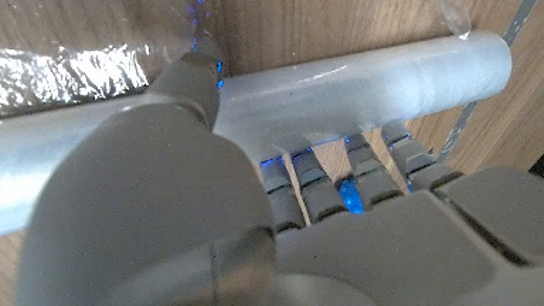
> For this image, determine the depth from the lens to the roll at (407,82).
0.173 m
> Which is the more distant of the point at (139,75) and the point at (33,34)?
the point at (139,75)
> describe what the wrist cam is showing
A dark grey robot hand with several fingers is at a translucent whitish roll, with shiny clear plastic film behind it on a wood-grain surface.
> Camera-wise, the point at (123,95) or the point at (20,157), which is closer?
the point at (20,157)
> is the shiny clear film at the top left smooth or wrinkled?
wrinkled
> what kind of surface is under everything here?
brown wood-grain surface
